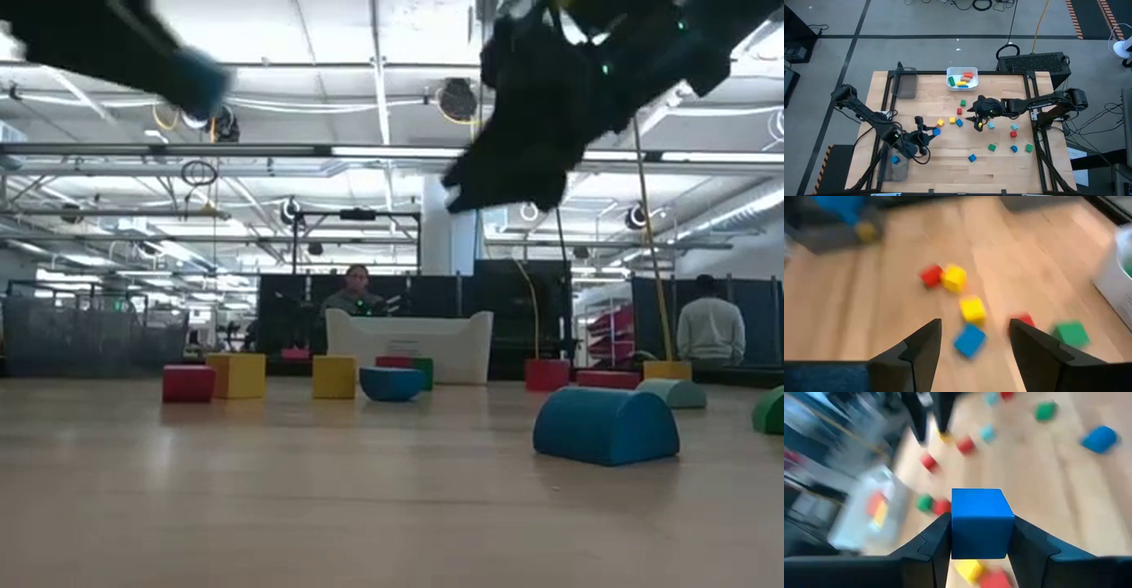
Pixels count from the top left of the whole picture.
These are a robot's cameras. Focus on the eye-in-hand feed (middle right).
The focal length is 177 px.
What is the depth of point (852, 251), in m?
0.40
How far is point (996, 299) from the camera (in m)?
0.29
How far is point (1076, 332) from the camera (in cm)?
21.5
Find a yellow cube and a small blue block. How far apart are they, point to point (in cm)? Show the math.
Yellow cube: pixel (973, 309), depth ≈ 24.9 cm
Small blue block: pixel (969, 340), depth ≈ 23.3 cm
Gap in the image plane ≈ 4.0 cm
Depth gap = 24.9 - 23.3 = 1.6 cm
Distance = √(gap in the image plane² + depth gap²) = √(4.0² + 1.6²) = 4.3 cm
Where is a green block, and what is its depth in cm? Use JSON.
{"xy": [1071, 332], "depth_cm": 21.6}
